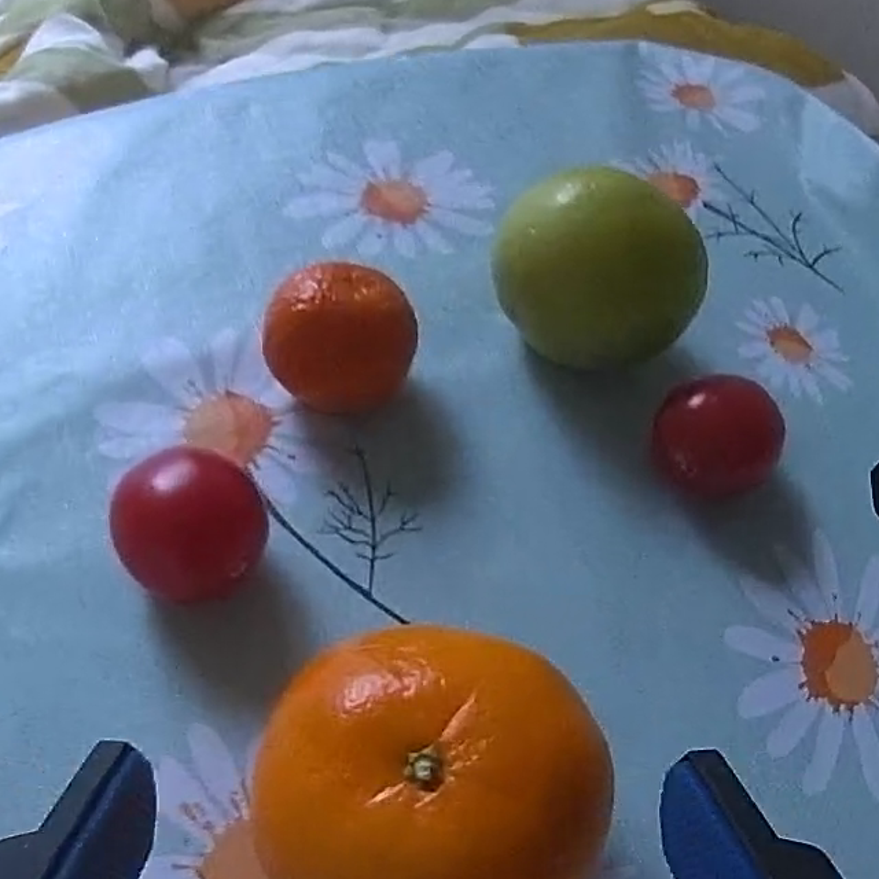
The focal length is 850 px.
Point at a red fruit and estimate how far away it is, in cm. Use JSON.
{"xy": [184, 506], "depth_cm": 15.9}
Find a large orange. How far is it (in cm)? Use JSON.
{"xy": [436, 784], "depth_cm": 11.6}
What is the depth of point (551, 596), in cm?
18.3
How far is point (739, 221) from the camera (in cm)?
26.0
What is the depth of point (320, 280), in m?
0.184
